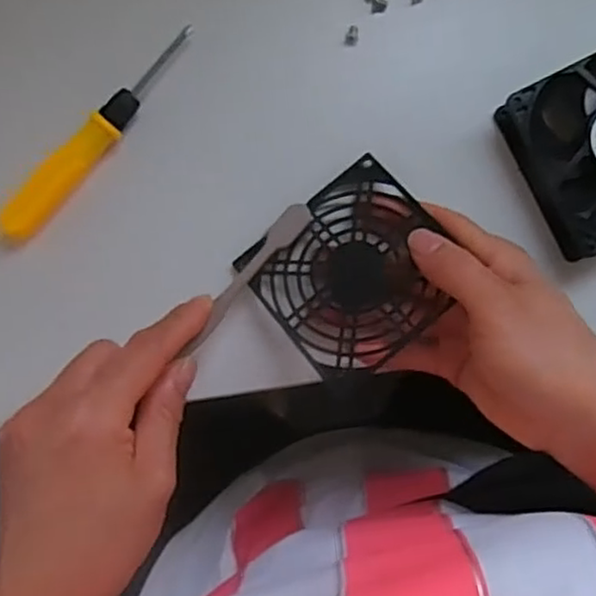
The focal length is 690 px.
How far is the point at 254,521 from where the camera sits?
441mm

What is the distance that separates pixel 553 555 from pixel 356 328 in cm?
13.5

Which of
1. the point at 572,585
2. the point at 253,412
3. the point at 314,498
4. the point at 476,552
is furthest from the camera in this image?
the point at 253,412

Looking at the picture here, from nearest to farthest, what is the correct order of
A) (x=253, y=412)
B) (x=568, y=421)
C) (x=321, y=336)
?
(x=568, y=421) → (x=321, y=336) → (x=253, y=412)

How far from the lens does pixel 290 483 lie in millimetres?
471

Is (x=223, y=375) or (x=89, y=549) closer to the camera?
(x=89, y=549)

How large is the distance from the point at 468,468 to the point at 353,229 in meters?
0.186

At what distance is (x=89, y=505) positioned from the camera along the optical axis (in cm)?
28.3

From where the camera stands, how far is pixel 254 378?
1.173 ft

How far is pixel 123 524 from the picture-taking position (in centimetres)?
28.6

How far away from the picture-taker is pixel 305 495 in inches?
17.63

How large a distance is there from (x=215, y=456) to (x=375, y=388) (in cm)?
16.7

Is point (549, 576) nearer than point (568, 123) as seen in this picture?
Yes

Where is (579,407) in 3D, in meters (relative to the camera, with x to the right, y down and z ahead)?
(0.120, 0.047, 0.283)

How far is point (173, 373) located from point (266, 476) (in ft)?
0.670

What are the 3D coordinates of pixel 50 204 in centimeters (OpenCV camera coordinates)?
(-12.3, -4.6, 35.3)

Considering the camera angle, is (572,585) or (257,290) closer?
(572,585)

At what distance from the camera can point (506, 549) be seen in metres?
0.262

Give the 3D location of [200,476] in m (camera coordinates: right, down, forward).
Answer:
(-0.089, 0.165, 0.639)

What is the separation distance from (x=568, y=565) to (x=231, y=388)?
0.589 ft

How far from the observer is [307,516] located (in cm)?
42.1

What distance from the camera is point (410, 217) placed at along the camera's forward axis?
0.342 m

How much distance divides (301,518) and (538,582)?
202 millimetres
